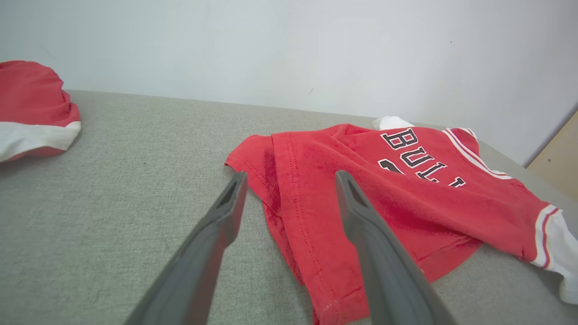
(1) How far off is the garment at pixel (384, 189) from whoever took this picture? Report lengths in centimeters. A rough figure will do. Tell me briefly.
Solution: It's about 19 cm away.
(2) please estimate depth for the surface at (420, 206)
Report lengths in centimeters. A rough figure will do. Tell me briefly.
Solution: I'd estimate 19 cm.
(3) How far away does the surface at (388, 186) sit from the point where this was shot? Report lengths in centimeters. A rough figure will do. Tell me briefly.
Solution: The depth is 19 cm.
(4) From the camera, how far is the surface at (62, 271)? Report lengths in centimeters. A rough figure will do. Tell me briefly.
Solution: About 12 cm from the camera.
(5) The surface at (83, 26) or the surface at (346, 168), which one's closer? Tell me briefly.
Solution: The nearer one is the surface at (346, 168).
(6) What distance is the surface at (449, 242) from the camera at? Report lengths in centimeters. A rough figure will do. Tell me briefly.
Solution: Its depth is about 18 cm.
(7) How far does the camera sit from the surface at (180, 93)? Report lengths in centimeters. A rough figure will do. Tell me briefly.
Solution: I'd say 49 cm.
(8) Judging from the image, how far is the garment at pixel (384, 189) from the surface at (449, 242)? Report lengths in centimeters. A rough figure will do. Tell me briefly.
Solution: I'd say 7 cm.
